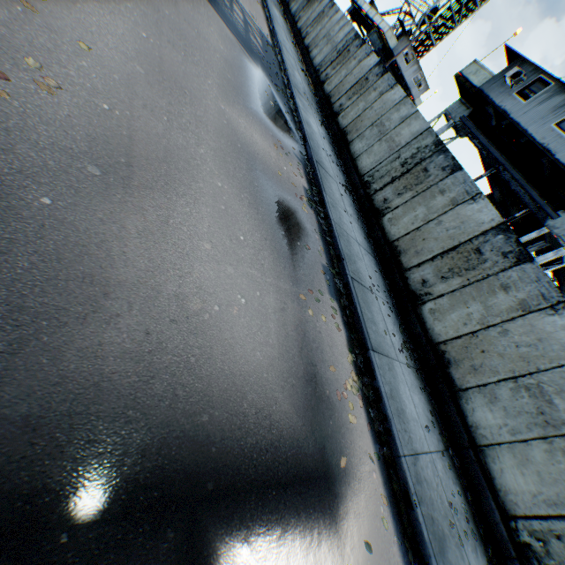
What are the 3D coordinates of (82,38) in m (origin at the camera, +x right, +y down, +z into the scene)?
(-2.62, -3.20, 3.70)

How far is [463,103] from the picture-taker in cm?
1541

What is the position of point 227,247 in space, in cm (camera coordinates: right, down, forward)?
(-78, -49, 400)

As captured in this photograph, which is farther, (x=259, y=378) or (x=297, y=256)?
(x=297, y=256)

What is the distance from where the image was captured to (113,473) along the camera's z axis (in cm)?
192

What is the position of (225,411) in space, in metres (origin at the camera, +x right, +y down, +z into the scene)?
(-0.56, 1.28, 2.79)

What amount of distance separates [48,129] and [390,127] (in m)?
12.1

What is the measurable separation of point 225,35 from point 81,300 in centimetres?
1021

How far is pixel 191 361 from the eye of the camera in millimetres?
2754

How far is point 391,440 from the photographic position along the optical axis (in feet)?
15.9

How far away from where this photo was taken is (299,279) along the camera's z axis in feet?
17.1

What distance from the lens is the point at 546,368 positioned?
604 cm

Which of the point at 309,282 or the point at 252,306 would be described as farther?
the point at 309,282

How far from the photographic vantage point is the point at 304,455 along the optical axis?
331 centimetres

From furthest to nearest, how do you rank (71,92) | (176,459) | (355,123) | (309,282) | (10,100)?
1. (355,123)
2. (309,282)
3. (71,92)
4. (10,100)
5. (176,459)

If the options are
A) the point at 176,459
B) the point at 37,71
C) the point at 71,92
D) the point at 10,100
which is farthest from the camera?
the point at 71,92

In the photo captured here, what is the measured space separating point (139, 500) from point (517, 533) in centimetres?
740

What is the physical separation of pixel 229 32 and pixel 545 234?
13.9 m

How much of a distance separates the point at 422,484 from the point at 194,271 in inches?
201

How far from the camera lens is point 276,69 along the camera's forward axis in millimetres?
12508

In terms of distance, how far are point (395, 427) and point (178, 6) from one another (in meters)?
10.5

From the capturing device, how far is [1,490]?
1532mm

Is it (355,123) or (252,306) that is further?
(355,123)
